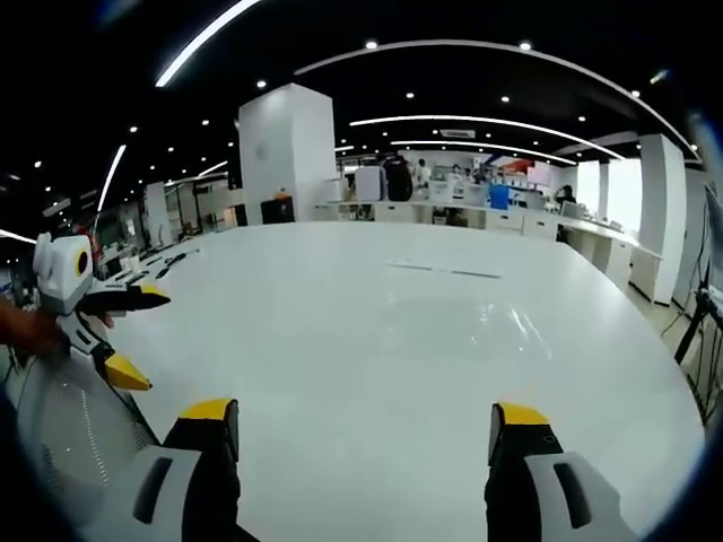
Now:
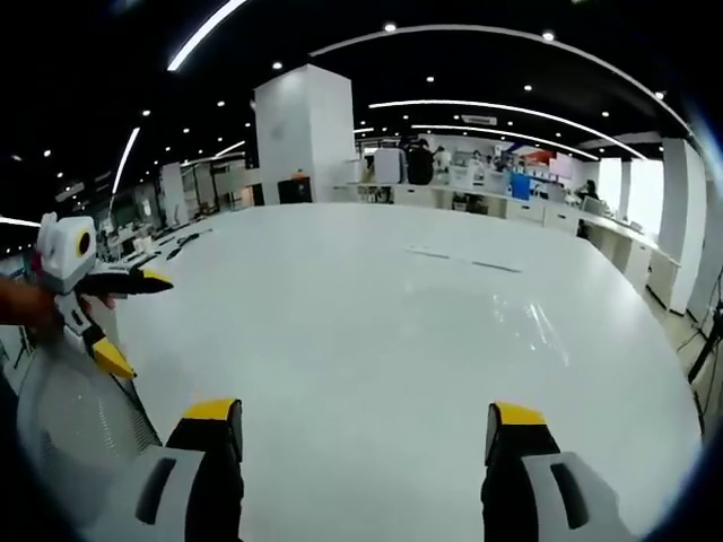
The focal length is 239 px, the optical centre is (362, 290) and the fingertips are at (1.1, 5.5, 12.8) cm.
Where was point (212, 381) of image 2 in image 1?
[209, 391]
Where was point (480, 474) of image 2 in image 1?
[481, 476]
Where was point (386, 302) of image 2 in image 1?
[374, 312]
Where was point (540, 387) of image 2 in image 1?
[529, 384]
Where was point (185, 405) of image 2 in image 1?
[181, 409]
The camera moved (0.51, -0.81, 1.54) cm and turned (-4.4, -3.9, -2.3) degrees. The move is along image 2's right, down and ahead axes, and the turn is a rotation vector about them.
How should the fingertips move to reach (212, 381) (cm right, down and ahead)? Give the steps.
Same point in image 1: (209, 391)
Lens distortion: too large to triangulate
Estimated depth ≈ 23.1 cm
Right of the camera ≈ -18.0 cm
Down from the camera ≈ 10.9 cm
Offset = (right, down, depth) - fingertips = (-18.0, 10.9, 23.1) - (1.1, 5.5, 12.8) = (-19.1, 5.4, 10.3) cm
Is that point where the fingertips would close? no
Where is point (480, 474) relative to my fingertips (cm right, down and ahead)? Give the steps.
Same point in image 1: (481, 476)
Lens distortion: too large to triangulate
Estimated depth ≈ 13.4 cm
Right of the camera ≈ 9.7 cm
Down from the camera ≈ 15.1 cm
Offset = (right, down, depth) - fingertips = (9.7, 15.1, 13.4) - (1.1, 5.5, 12.8) = (8.6, 9.6, 0.6) cm
Is that point where the fingertips would close? no
